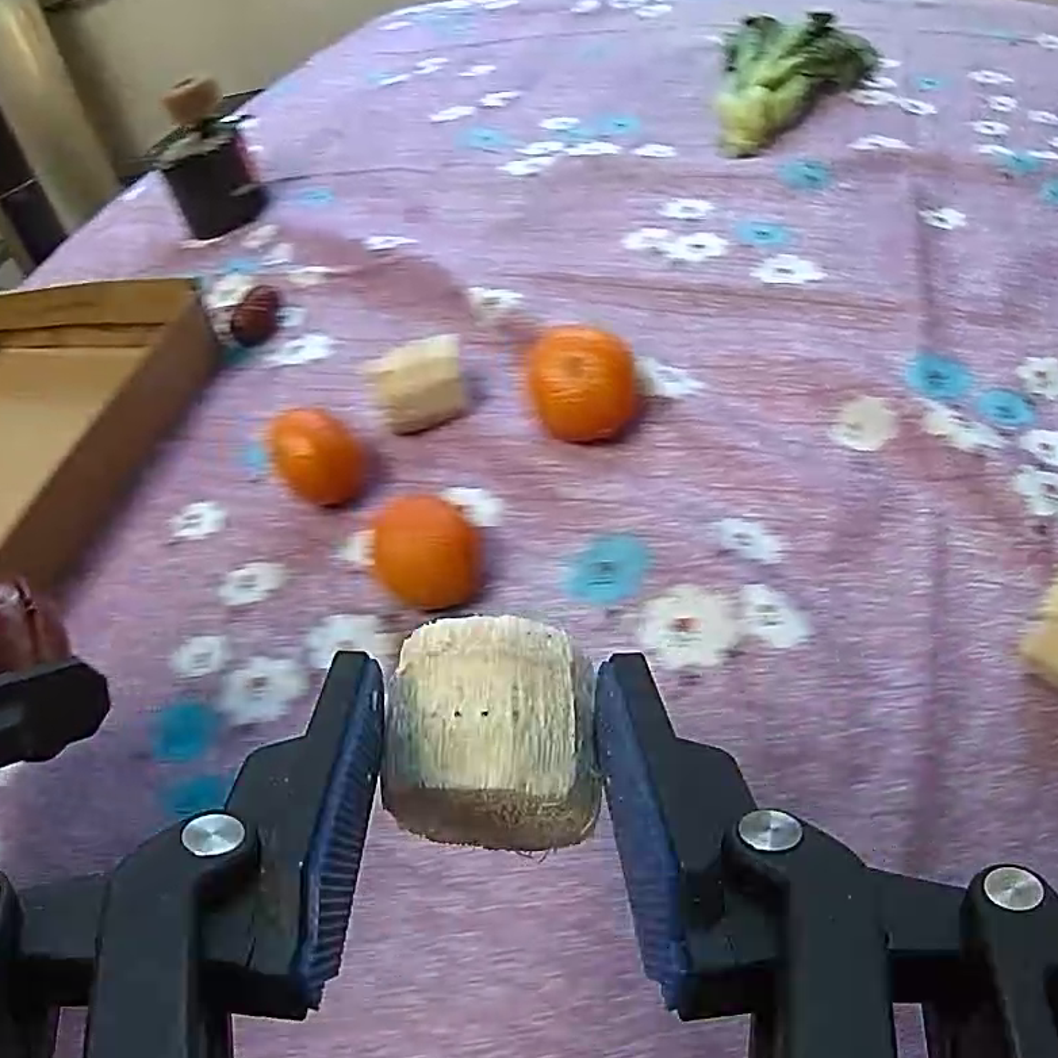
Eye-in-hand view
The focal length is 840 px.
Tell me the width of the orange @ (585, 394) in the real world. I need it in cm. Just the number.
3.4
